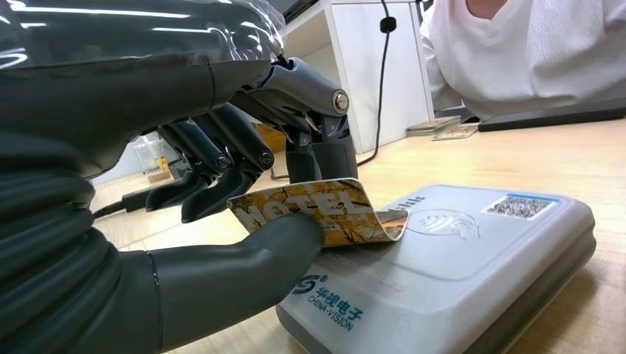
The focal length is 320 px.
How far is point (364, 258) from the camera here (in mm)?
126

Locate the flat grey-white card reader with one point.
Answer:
(473, 258)

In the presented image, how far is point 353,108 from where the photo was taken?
0.502m
